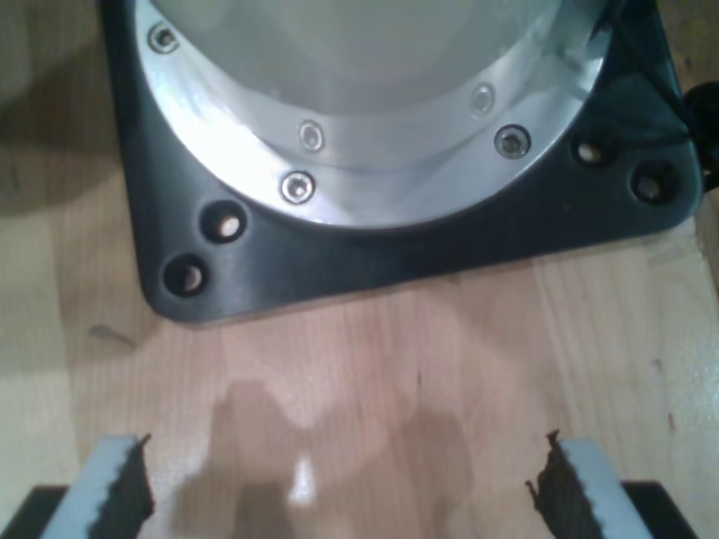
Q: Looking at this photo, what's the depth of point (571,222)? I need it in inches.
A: 6.8 inches.
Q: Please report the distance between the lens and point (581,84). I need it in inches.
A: 6.5 inches.
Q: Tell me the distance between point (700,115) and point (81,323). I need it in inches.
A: 6.6 inches.
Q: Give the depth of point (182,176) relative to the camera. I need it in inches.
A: 7.2 inches.
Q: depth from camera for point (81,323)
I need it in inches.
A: 7.3 inches.
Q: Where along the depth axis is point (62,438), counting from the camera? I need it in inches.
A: 7.1 inches.
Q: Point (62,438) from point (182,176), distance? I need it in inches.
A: 3.0 inches.
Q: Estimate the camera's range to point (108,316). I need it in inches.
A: 7.3 inches.
